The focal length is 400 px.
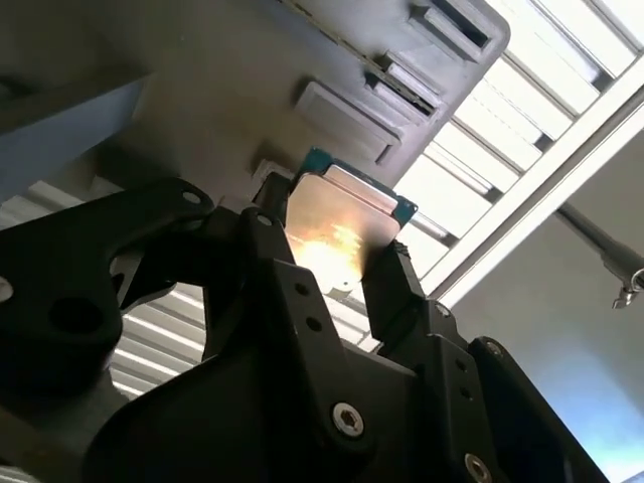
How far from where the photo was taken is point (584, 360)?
4.742ft

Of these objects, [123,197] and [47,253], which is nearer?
[47,253]

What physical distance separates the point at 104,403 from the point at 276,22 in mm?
184

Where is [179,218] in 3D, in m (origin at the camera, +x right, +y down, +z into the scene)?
(-0.034, -0.005, 0.097)

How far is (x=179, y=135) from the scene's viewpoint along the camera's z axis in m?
0.218

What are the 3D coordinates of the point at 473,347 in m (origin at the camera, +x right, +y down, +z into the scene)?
(0.042, 0.030, 0.111)

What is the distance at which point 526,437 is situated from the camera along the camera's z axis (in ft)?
0.294

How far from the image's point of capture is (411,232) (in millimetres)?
262

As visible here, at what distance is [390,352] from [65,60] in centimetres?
20.9

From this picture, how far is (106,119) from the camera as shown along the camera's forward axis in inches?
6.83

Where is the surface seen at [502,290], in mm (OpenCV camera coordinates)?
(557, 152, 1217)

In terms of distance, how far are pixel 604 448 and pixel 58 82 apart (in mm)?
2346

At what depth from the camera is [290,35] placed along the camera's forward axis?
0.636 ft

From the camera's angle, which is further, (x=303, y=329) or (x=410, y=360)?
(x=410, y=360)

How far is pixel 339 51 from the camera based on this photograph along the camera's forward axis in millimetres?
198

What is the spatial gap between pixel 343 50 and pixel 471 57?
0.061 m

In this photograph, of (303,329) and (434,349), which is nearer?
(303,329)

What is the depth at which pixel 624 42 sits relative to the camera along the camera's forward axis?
0.205 metres

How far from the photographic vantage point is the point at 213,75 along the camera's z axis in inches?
7.98

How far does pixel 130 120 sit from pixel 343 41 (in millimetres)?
119

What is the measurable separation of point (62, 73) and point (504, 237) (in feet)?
0.900

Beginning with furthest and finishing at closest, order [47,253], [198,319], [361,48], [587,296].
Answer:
[587,296], [198,319], [361,48], [47,253]

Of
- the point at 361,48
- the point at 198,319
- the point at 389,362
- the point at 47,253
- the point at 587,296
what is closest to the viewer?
the point at 47,253
